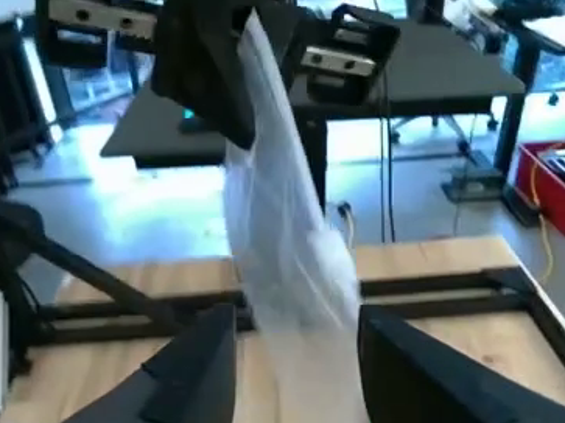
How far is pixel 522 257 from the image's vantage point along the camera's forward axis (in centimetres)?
208.5

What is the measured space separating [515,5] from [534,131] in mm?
991

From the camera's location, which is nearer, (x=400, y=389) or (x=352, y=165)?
(x=400, y=389)

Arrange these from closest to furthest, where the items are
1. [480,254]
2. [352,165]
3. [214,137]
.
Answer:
1. [480,254]
2. [214,137]
3. [352,165]

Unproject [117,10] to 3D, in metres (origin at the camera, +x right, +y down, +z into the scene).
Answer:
(-0.079, -0.096, 0.241)

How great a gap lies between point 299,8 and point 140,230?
7.313 feet

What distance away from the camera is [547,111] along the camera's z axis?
332.1 cm

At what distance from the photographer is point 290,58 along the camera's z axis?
26.6 cm

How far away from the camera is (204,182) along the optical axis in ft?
9.03

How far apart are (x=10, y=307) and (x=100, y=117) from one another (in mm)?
2837

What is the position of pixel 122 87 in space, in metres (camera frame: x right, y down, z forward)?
(-1.043, -0.801, 3.246)

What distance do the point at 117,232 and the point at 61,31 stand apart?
87.91 inches

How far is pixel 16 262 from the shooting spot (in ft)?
2.23

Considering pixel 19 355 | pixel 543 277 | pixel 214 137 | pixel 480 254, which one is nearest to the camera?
pixel 19 355

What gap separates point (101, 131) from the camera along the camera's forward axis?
335.1 cm

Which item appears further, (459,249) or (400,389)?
(459,249)

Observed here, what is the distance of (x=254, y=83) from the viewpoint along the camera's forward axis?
224mm

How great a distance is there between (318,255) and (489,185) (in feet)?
8.24

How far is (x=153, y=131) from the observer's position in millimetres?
1014

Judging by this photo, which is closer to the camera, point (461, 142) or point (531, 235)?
point (531, 235)

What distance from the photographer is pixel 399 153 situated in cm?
297.8

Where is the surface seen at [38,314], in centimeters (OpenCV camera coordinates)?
(-36.1, 15.3, 71.4)

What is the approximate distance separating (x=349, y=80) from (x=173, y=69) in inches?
4.44
